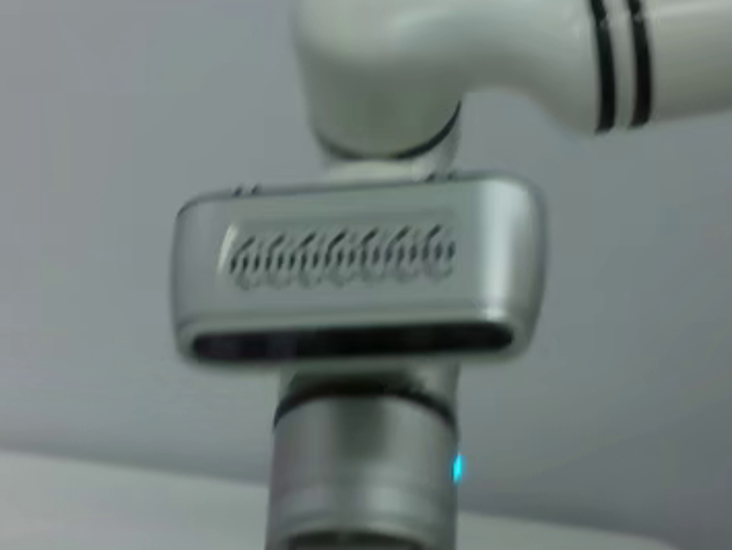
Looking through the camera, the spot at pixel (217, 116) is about 82.2 cm away.
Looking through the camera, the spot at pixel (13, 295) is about 84.4 cm away.
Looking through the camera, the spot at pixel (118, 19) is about 80.6 cm away.
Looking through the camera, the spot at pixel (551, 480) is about 86.6 cm away.
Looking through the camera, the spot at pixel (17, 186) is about 82.7 cm away.
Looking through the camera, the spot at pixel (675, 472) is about 86.5 cm away.
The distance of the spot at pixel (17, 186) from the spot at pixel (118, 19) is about 13.0 cm.
